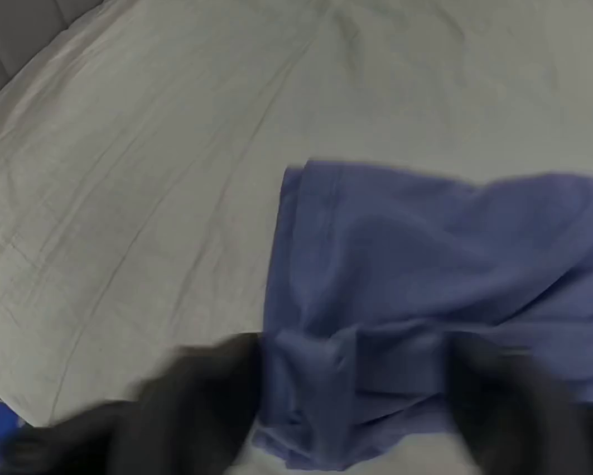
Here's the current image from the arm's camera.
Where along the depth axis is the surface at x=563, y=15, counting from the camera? 309 mm
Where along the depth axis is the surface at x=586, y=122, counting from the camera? 196 mm
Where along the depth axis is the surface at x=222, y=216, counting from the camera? 200 mm
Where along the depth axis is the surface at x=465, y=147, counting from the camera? 200 mm
